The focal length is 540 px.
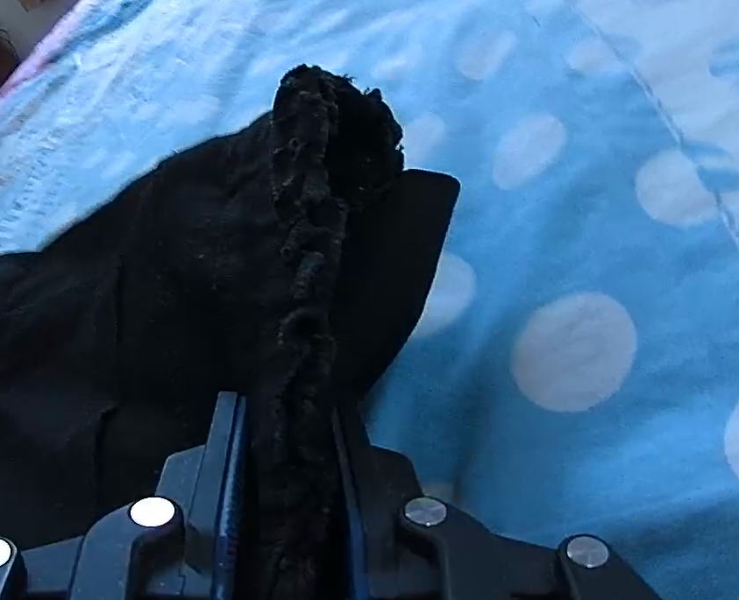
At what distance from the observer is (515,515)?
0.113 meters

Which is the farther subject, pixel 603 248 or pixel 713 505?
pixel 603 248

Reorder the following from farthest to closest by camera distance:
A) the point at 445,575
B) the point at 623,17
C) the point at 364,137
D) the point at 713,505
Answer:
the point at 623,17
the point at 364,137
the point at 713,505
the point at 445,575

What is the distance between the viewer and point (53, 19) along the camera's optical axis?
2018 millimetres

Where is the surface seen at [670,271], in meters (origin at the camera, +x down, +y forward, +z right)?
(-0.006, 0.122, 0.077)

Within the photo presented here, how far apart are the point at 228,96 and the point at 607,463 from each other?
0.321m

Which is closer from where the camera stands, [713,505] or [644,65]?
[713,505]

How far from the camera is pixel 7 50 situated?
203.4cm

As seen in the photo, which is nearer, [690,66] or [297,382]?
[297,382]

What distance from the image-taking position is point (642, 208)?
13.6 centimetres

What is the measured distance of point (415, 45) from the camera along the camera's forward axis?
0.882ft

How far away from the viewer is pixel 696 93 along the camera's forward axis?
14.4 centimetres

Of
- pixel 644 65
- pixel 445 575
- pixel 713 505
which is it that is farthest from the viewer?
pixel 644 65

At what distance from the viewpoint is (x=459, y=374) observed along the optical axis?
142 millimetres

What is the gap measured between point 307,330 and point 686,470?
86mm

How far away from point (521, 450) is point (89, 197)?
34.3cm

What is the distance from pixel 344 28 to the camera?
327 millimetres

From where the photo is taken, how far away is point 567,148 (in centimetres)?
16.5

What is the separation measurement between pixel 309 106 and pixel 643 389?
0.338ft

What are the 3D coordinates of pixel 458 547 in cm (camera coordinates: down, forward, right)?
(3.5, 7.1, 1.4)

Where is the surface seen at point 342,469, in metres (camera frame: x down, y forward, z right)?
(0.030, 0.092, -0.004)

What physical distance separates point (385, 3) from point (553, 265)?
0.268 meters

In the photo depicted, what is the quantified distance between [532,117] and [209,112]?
231mm
